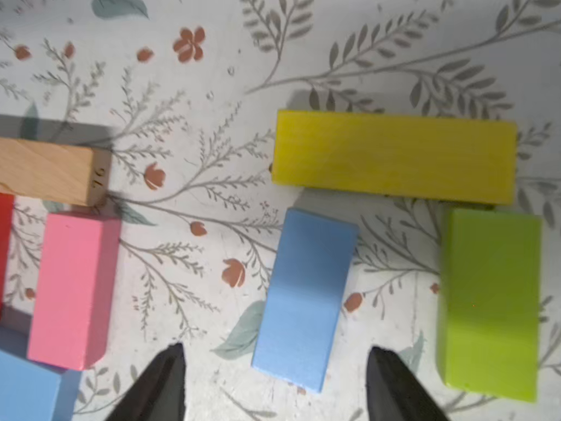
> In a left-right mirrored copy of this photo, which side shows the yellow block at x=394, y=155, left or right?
Left
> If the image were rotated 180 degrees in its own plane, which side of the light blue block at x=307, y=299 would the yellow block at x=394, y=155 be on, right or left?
Left
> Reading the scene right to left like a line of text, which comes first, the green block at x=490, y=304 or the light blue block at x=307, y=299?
The green block
